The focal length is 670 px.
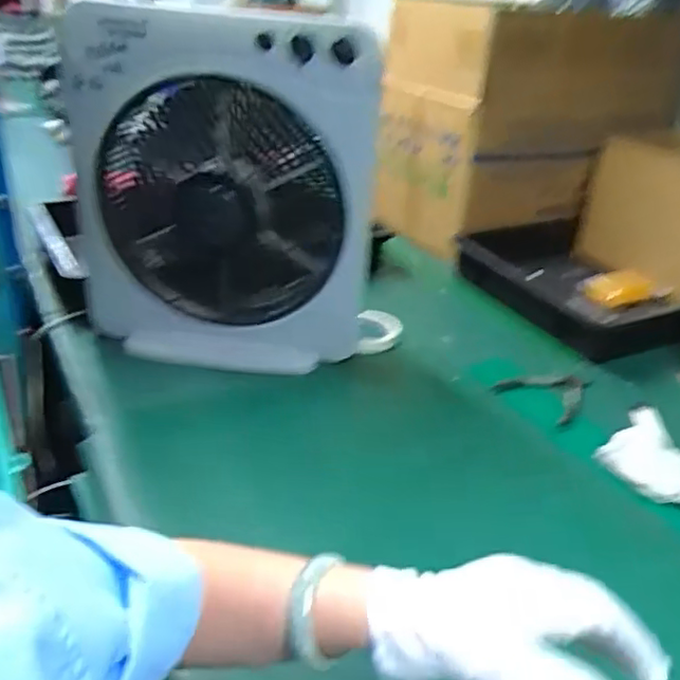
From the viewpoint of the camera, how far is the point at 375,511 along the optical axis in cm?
77.4

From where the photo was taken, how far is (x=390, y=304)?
103.8 cm

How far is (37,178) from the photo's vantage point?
832 millimetres

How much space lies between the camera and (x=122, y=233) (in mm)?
869

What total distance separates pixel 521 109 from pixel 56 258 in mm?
749

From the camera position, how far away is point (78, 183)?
32.85 inches

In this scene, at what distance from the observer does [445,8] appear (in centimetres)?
96.4

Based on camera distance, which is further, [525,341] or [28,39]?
[525,341]

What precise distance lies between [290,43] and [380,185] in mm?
620

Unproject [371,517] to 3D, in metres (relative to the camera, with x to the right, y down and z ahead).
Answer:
(0.037, 0.204, 0.771)

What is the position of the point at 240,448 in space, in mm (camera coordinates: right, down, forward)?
(-120, 132, 814)

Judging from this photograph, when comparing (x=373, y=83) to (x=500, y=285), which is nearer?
(x=373, y=83)

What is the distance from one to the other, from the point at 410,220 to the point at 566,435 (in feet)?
2.08

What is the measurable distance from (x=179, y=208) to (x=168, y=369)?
0.681ft

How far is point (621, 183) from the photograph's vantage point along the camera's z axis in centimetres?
120.6

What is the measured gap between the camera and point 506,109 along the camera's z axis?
43.15 inches

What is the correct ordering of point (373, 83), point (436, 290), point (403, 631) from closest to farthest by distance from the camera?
point (403, 631), point (373, 83), point (436, 290)

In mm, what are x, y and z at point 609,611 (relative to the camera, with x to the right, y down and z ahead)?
(152, 153, 374)

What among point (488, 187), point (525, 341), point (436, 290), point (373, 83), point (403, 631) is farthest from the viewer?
point (488, 187)

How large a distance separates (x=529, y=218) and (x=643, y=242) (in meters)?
0.22

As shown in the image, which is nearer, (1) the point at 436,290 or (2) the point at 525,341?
(2) the point at 525,341

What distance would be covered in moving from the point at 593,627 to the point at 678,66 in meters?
1.03

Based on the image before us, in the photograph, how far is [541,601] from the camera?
15.08 inches
